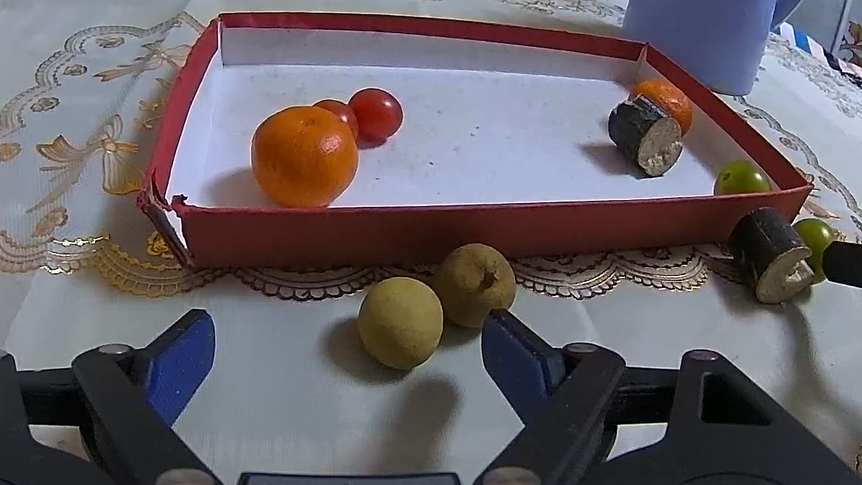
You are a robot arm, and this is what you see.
[request] Is the yellow fruit at (401, 309) too wide to fit between the fingers when they open to 5 cm?
[reply] no
[request] Is the red tray at (501, 155) to the left or right of the orange at (302, 152) in the image?
[reply] right
[request] Would getting the yellow fruit at (401, 309) to the red tray at (501, 155) involve moving it closer to the camera or farther from the camera?
[reply] farther
[request] What camera-frame translation would place the orange at (302, 152) exactly where the yellow fruit at (401, 309) is (left/right, up/down, forward/back)?
[reply] right: 3 cm, down: 5 cm and back: 5 cm
[request] In the image, is the yellow fruit at (401, 309) down or up with respect to the red tray at (501, 155)?
[reply] down
